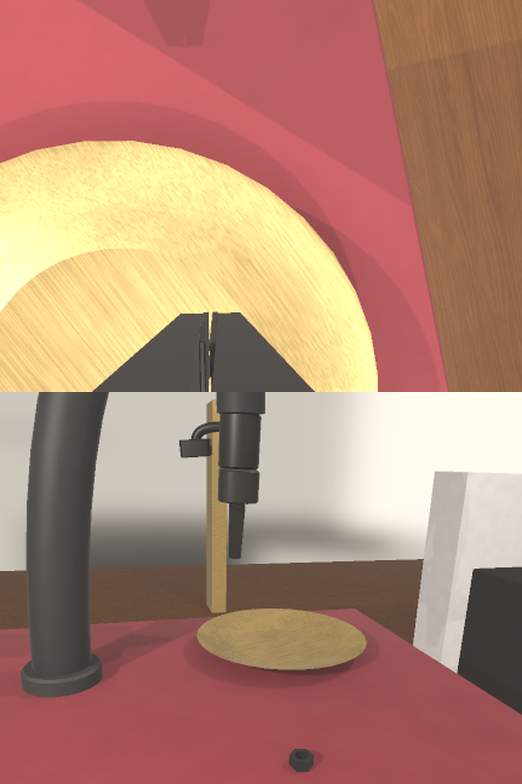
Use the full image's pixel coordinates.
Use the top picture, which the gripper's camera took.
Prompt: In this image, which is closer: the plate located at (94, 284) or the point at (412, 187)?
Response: plate located at (94, 284)

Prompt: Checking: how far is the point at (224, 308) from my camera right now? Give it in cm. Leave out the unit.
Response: 27

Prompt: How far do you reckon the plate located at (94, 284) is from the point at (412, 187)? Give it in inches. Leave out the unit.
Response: 39

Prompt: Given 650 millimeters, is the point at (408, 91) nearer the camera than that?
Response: No

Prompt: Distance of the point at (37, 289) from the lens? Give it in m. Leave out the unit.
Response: 0.26

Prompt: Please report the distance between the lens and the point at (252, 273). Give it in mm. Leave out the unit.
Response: 262

